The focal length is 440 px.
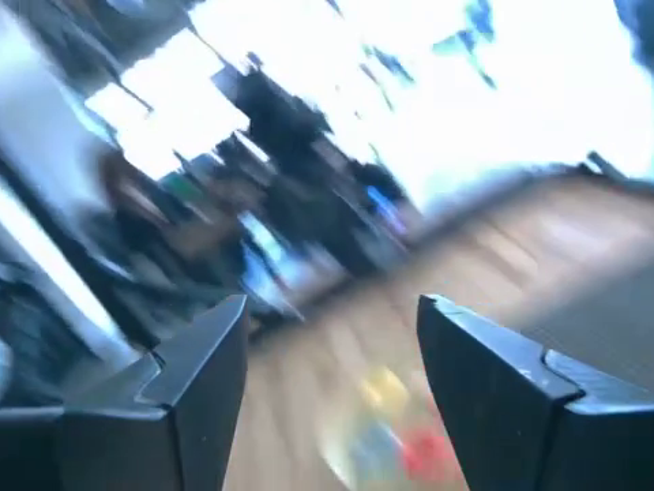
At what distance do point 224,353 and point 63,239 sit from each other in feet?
2.242

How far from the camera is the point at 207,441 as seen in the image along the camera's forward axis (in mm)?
70

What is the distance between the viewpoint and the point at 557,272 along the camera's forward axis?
1.839ft

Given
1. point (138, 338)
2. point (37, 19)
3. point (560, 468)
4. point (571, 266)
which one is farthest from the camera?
point (37, 19)

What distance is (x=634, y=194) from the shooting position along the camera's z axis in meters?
0.618

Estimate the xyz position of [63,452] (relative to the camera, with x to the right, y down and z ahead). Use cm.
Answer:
(-2.1, 1.7, 3.4)

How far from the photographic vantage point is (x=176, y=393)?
60 mm

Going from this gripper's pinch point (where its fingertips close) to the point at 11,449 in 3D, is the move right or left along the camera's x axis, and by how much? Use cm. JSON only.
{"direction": "left", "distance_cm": 2.9}

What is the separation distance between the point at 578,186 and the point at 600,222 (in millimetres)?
121

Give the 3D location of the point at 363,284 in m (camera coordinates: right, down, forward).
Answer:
(0.061, 0.066, 0.771)

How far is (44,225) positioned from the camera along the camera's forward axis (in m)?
0.631

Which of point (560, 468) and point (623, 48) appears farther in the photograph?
point (623, 48)

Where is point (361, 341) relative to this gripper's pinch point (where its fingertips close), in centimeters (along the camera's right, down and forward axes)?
(4.4, 11.8, 52.7)

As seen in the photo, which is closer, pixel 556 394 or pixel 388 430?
pixel 556 394

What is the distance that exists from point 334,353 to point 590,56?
3623mm

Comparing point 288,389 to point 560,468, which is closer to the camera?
point 560,468

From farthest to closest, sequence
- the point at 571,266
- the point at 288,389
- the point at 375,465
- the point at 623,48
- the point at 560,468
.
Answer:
the point at 623,48, the point at 288,389, the point at 571,266, the point at 375,465, the point at 560,468

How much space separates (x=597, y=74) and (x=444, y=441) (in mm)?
3766

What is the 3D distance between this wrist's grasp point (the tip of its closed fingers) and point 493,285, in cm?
53.7

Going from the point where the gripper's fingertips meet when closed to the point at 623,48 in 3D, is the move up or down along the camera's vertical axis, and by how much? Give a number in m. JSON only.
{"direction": "up", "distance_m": 1.433}

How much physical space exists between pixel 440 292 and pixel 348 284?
183 millimetres

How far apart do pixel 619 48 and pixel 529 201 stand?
133.49 inches

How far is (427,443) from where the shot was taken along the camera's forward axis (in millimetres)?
421

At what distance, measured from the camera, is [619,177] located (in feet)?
2.120

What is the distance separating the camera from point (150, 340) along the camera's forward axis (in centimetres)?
71.4

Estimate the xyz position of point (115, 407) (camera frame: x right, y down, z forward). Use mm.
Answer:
(-27, 21, 55)

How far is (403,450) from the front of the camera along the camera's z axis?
43.4 centimetres
